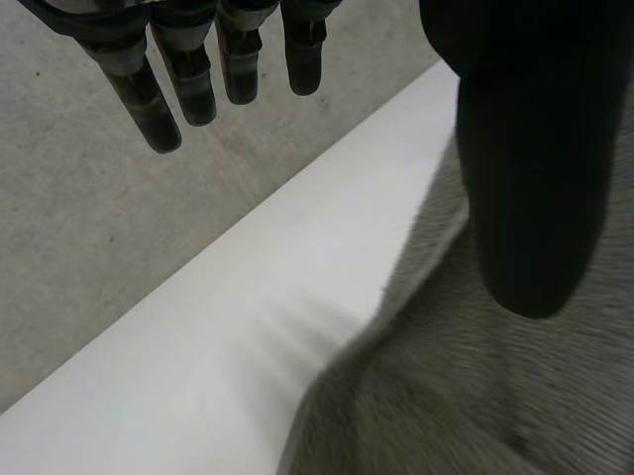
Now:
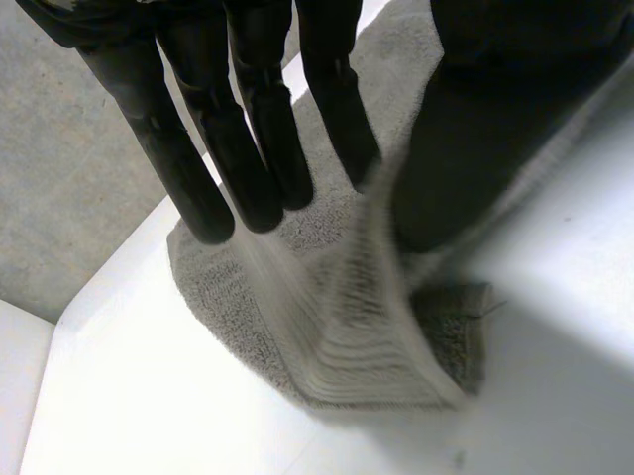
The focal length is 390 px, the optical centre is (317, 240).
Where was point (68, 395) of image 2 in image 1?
out of view
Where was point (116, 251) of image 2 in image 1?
[35, 387]
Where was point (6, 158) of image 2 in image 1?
out of view
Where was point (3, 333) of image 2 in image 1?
out of view
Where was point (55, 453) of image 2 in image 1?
out of view
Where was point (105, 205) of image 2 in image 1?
[35, 335]
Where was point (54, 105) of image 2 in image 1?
[3, 230]
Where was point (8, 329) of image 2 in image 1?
out of view
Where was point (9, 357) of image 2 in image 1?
out of view
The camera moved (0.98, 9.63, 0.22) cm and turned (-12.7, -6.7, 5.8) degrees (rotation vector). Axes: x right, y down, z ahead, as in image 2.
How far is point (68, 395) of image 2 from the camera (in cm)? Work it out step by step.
In image 1: out of view, so can't triangulate
Estimated depth ~ 40.2 cm
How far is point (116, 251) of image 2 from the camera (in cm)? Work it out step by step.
In image 1: (35, 387)
Lens distortion: small
With the camera's turn undone = (35, 387) rotated by (12.7, 6.7, -5.8) degrees = (123, 310)
Parallax in y = 310 - 251 = 59 px
Pixels from centre = 310 - 240 = 70 px
Depth = (focal length * move down - pixels from centre * move ahead) / parallax = (390 * 9.63 - 70 * 0.22) / 59 = (3755.7 - 15.4) / 59 = 3740.3 / 59 = 63.4 cm
